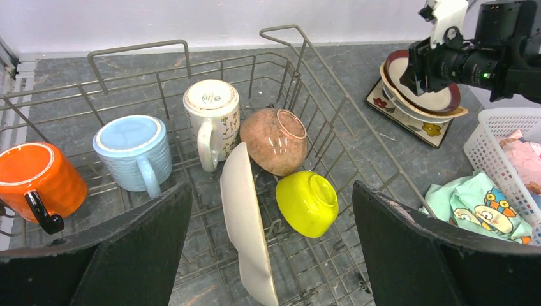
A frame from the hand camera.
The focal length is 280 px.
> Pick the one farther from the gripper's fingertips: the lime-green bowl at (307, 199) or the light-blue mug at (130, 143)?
the light-blue mug
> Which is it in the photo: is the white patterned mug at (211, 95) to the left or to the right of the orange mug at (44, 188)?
right
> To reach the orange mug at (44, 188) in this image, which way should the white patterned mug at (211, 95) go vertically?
down
